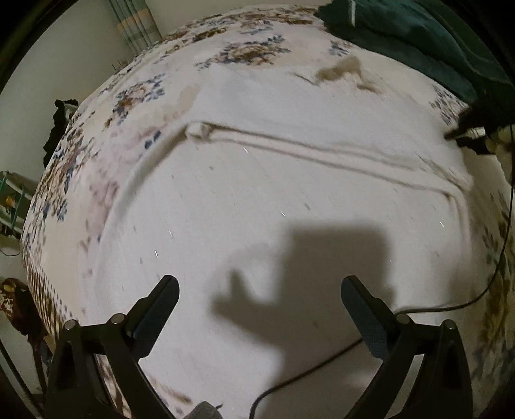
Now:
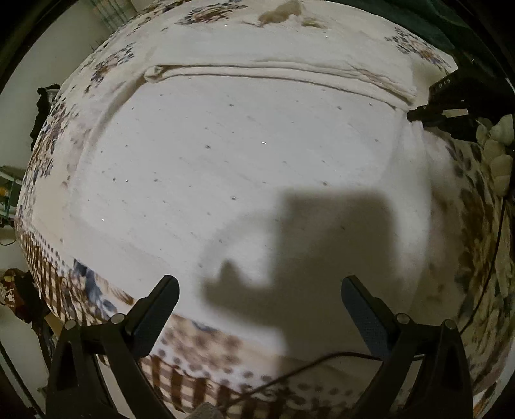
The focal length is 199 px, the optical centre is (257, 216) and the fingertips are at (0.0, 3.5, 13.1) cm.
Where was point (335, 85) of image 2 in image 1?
[405, 181]
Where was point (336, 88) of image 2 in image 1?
[406, 185]
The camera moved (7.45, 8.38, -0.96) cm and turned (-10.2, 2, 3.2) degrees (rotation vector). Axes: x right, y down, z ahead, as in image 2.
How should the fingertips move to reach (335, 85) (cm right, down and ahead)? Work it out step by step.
Match in image 1: (405, 181)
Lens distortion: too large to triangulate
Depth by eye ≈ 19.4 cm
Right of the camera ≈ 9.8 cm
Down from the camera ≈ -16.5 cm
From the fingertips = (right, down, depth) − fingertips = (9.8, -16.5, 19.4) − (0.0, 3.5, 13.1) = (9.8, -20.0, 6.3) cm
Between the fingers? no
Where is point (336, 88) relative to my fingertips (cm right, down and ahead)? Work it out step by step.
Match in image 1: (406, 185)
Lens distortion: too large to triangulate
Depth by eye ≈ 19.6 cm
Right of the camera ≈ 10.0 cm
Down from the camera ≈ -16.1 cm
From the fingertips = (right, down, depth) − fingertips = (10.0, -16.1, 19.6) − (0.0, 3.5, 13.1) = (10.0, -19.6, 6.5) cm
Between the fingers? no
